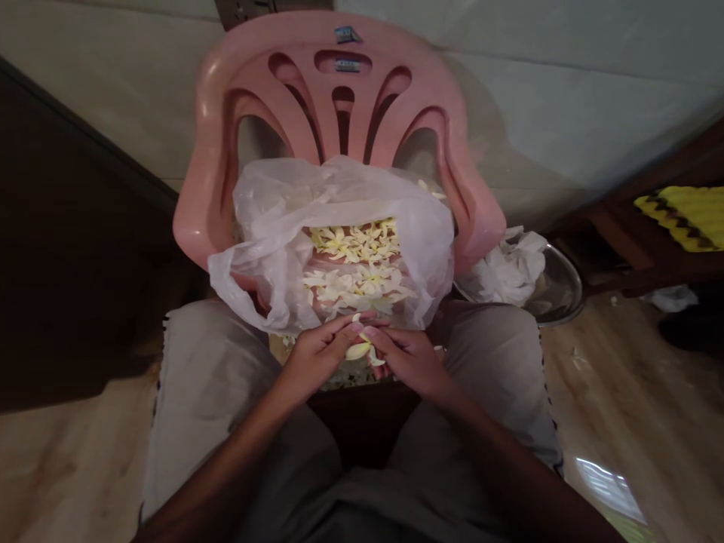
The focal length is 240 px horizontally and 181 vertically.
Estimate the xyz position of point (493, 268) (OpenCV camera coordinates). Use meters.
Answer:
(0.513, -0.016, 0.900)

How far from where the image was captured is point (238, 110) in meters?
0.443

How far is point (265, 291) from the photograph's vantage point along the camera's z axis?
447 millimetres

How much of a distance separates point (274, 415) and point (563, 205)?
53.40 inches

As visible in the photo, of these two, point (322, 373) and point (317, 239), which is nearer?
point (322, 373)

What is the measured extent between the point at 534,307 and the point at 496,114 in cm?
104.1

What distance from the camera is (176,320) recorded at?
1.245 feet

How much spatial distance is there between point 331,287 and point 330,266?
0.076m

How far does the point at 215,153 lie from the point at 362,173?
256mm

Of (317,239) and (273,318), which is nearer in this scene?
(273,318)

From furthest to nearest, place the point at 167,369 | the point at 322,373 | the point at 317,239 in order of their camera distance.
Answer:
the point at 317,239 > the point at 167,369 > the point at 322,373

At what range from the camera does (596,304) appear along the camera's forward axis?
1.123 meters

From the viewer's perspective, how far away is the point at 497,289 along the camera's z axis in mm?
948

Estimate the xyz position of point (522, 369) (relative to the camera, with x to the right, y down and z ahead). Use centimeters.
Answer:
(23.6, 19.2, 34.1)

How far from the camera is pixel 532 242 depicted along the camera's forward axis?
2.564 feet

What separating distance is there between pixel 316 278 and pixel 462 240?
1.041 feet

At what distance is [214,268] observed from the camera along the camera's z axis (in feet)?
1.188

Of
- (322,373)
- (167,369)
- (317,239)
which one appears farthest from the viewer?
(317,239)

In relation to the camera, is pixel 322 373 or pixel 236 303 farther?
pixel 236 303

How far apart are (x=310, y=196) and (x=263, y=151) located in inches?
12.00

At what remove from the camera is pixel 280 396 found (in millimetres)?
259

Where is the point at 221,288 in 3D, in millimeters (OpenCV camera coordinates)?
(-207, 34, 363)

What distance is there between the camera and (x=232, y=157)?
464 mm
